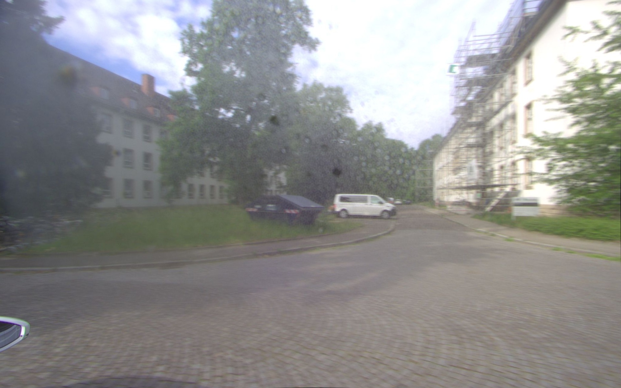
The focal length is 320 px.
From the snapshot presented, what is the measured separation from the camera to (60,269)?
25.9 feet

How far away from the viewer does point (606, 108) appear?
13402 millimetres

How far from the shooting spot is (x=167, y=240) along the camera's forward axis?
10.8m

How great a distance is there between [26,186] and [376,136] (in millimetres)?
45791

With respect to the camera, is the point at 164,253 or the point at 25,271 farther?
the point at 164,253

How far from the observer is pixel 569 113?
1445cm

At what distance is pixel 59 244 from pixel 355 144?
149 feet

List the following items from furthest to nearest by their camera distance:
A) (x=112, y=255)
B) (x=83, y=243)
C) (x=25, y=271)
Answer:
1. (x=83, y=243)
2. (x=112, y=255)
3. (x=25, y=271)

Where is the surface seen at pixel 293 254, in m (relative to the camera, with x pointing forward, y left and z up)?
(9.66, 0.52, -1.59)

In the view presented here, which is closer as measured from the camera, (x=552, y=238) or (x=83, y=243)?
(x=83, y=243)

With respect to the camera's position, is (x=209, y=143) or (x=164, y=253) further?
(x=209, y=143)

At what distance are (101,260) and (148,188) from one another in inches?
1466

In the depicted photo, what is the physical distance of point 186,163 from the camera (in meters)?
28.7

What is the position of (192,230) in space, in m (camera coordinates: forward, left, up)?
(11.49, 4.27, -1.07)

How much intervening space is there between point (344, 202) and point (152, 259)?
19.2 m

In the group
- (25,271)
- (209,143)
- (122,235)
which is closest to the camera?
(25,271)

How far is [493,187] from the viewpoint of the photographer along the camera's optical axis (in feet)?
88.0

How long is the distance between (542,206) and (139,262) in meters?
22.2

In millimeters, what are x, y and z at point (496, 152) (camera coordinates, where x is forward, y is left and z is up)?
(29283, -17159, 4240)

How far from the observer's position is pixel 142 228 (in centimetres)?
1142

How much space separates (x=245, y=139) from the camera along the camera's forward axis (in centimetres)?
2927

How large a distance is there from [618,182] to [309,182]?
3540cm

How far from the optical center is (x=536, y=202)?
17.3 meters
